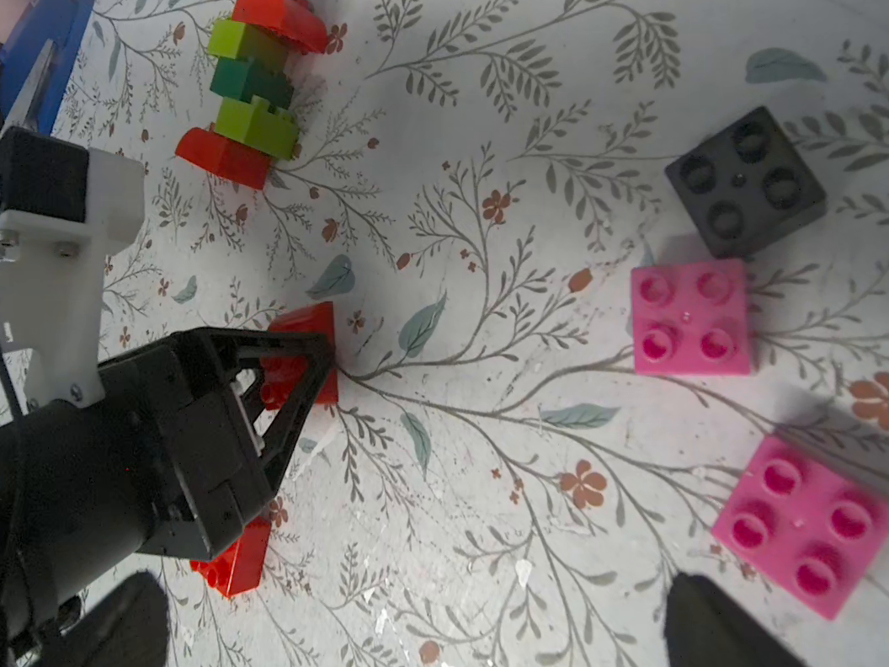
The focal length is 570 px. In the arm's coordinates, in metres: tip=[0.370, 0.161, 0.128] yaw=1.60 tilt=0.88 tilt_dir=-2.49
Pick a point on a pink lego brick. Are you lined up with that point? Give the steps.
Pink lego brick: at (803, 523)
Spot straight below the gripper: (630, 513)
Error right in the picture ~ 0.050 m
Error up in the picture ~ 0.005 m
Picture right, in the arm's axes = (cos(yaw), sin(yaw)) = (cos(1.60), sin(1.60)) = (-0.029, 1.000)
Picture up, in the arm's axes = (-sin(yaw), cos(yaw)) = (-1.000, -0.029)
Move = error right * picture right + error up * picture up = 0.050 * (-0.029, 1.000) + 0.005 * (-1.000, -0.029) = (-0.006, 0.050) m
Goal = tip + move = (0.370, 0.161) + (-0.006, 0.050) = (0.364, 0.211) m
Length of the move = sqrt((-0.006)**2 + 0.050**2) = 0.050 m
Lined up (within 0.02 m)? 0.050 >= 0.02, so no
